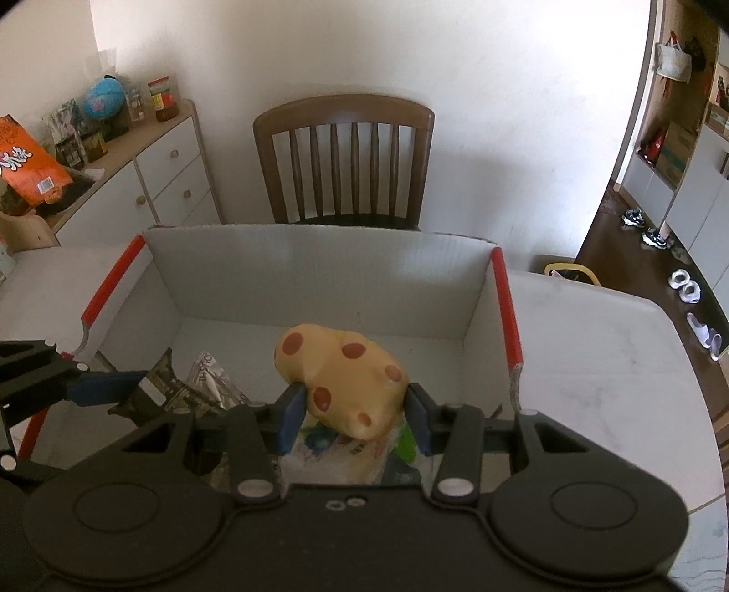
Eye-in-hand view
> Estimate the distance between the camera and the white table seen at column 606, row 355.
It's about 272 millimetres away.
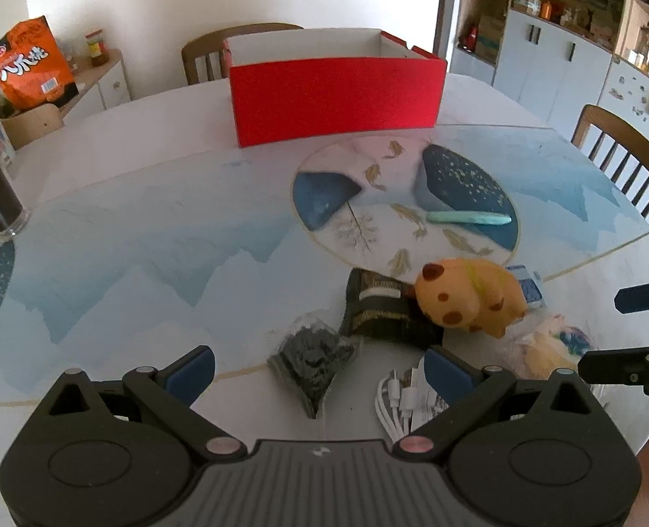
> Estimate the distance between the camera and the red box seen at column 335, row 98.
It's about 360 millimetres away.
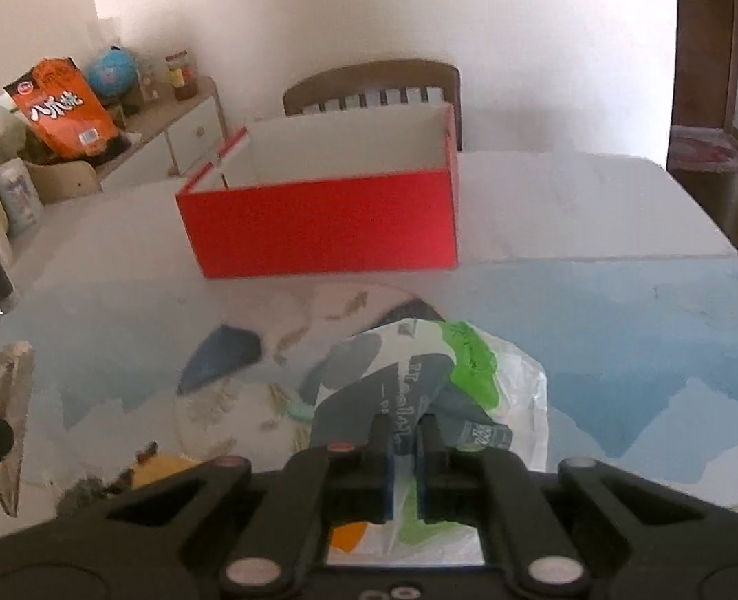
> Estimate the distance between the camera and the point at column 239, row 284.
It's about 537 millimetres away.
